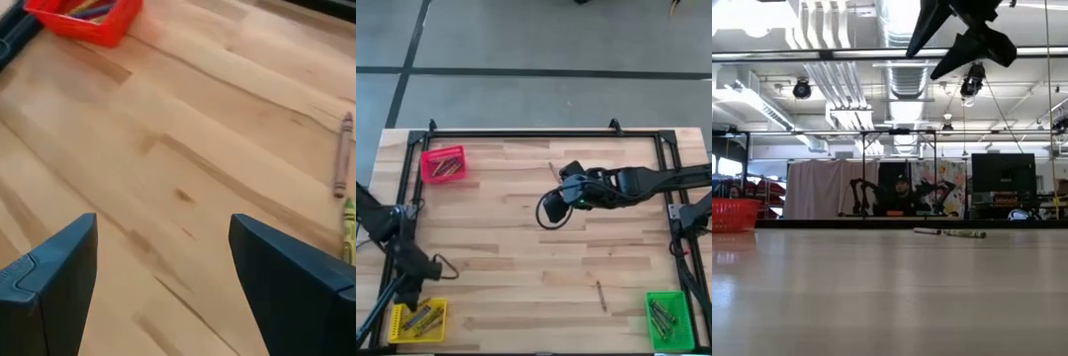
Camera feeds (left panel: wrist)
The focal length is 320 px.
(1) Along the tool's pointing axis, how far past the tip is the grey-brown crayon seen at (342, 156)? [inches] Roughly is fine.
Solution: 8
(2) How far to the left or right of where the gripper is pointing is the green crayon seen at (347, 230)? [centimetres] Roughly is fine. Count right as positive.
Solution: +18
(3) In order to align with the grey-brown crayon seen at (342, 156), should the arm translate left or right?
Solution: right
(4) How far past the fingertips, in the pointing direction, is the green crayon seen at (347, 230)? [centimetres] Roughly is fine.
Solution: 16
